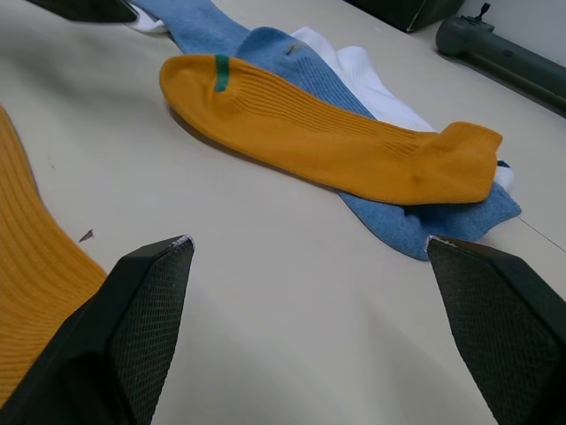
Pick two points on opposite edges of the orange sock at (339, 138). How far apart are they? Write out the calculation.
Actual size ≈ 19.2 cm
Edges: (162, 89), (492, 181)
Size in pixels = √((492 - 162)² + (181 - 89)²) = 343 px
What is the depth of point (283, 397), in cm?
12.0
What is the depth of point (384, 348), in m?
0.142
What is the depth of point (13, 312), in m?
0.111
